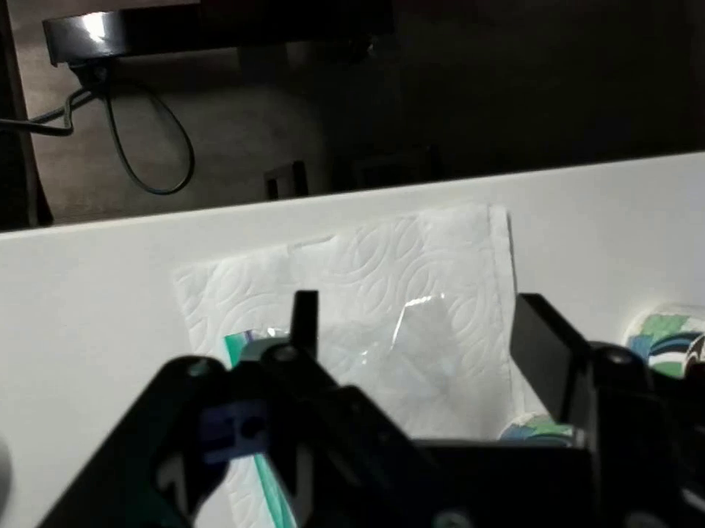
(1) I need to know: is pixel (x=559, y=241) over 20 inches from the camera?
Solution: No
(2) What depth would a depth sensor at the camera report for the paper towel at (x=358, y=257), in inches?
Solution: Close to 11.7 inches.
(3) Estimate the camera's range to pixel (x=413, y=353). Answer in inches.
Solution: Somewhere near 12.4 inches.
